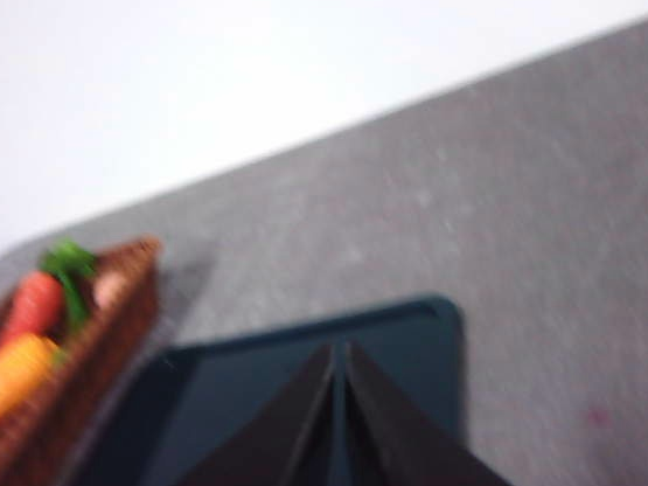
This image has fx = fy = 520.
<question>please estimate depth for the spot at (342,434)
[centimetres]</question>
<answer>About 29.9 centimetres.</answer>
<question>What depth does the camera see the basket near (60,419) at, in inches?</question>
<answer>About 15.4 inches.</answer>
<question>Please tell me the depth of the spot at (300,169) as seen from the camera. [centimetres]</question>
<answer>About 68.1 centimetres.</answer>
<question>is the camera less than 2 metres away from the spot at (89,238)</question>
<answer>Yes.</answer>
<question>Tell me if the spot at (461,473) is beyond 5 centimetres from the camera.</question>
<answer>Yes.</answer>
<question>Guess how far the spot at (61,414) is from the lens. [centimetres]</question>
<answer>About 39.3 centimetres.</answer>
